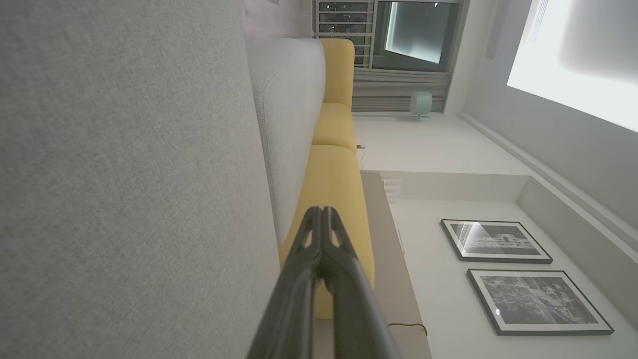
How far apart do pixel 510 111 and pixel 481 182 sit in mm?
1222

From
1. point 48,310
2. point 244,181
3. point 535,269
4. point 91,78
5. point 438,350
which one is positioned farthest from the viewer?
point 535,269

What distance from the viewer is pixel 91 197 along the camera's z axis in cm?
13.0

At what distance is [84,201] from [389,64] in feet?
14.035

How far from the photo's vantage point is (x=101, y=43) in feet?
0.442

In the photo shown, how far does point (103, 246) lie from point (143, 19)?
14.4 cm

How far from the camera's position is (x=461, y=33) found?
129.91 inches

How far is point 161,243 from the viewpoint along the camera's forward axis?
18.1 centimetres

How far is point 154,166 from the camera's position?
174 millimetres

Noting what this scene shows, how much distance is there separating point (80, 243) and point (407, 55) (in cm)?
436.0

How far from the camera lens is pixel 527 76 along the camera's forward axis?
2522 millimetres

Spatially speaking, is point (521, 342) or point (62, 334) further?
point (521, 342)

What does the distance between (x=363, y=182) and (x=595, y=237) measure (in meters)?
1.504

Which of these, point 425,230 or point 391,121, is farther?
point 391,121

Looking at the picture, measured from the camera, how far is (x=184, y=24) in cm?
21.0

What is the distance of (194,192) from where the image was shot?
0.221 metres

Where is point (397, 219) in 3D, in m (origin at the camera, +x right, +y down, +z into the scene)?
(0.625, 0.319, 2.015)

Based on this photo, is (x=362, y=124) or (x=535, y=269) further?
(x=362, y=124)

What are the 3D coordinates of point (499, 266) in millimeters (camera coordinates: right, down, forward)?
(1143, 549, 1559)

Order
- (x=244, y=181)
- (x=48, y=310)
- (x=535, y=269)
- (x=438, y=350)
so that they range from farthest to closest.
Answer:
(x=535, y=269) > (x=438, y=350) > (x=244, y=181) > (x=48, y=310)

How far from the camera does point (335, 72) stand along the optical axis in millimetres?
2821

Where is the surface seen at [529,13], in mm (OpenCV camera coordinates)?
(2066, -1634, 2445)

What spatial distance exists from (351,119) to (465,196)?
1.248 m
